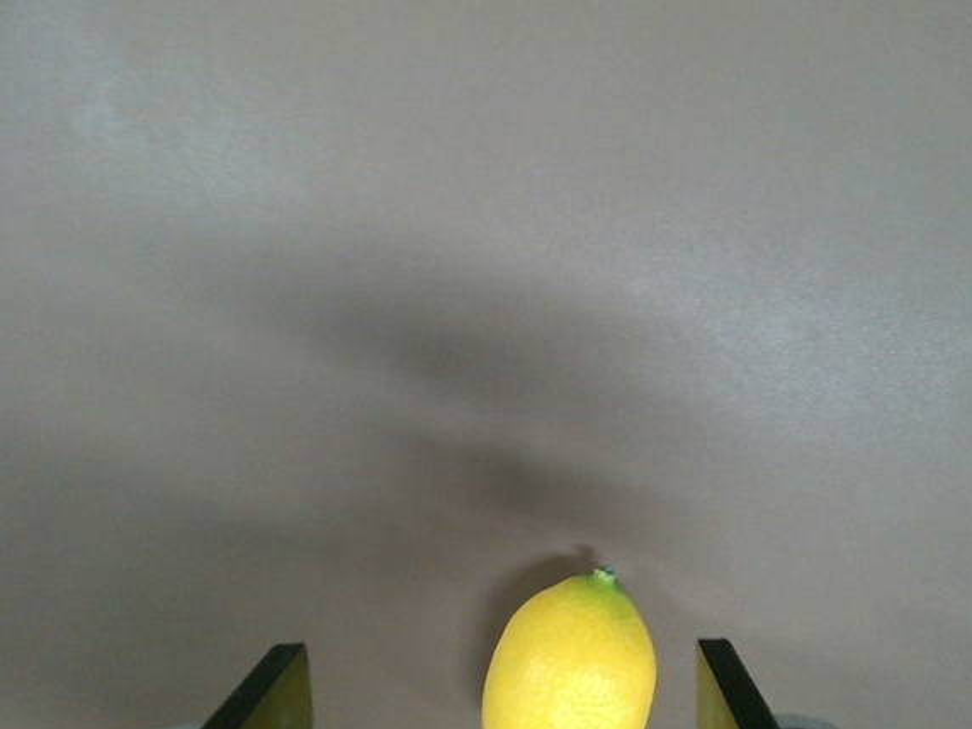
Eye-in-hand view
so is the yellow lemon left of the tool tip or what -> Nope.
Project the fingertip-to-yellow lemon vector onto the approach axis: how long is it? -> The approach-axis offset between the TCP and the yellow lemon is 4.0 cm.
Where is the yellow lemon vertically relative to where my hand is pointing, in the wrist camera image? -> The up/down offset of the yellow lemon from the tool axis, in the end effector's frame, is 4.3 cm down.
